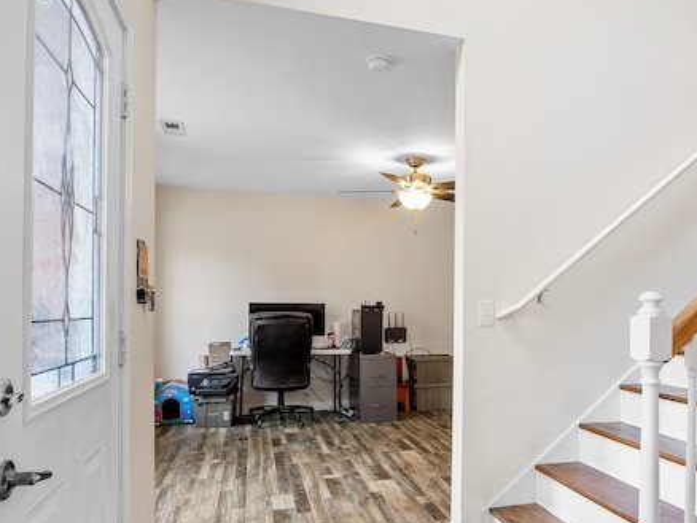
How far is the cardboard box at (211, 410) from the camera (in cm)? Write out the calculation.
Edge pixels: (194, 412), (233, 412)
Real size ≈ 37.7 cm
Apparent size = 233 - 194 = 39 px
Focal length ≈ 500 px
Depth = focal length × real size / apparent size = 500 × 37.7 / 39 = 483.3 cm
